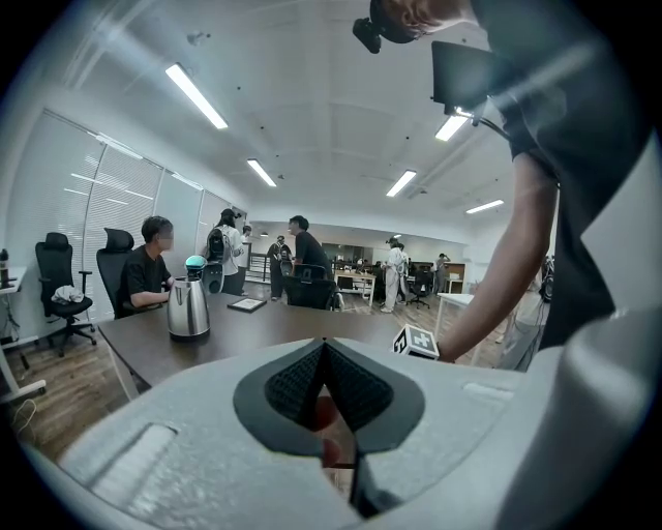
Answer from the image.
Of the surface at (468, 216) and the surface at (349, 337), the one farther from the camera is the surface at (468, 216).
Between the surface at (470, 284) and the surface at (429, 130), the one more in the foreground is the surface at (429, 130).
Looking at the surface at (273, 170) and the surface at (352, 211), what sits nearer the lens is the surface at (273, 170).
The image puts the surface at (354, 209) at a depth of 5.11 m.
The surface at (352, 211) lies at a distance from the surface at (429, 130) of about 3.27 m.
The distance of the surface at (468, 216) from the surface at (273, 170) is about 7.22 m.
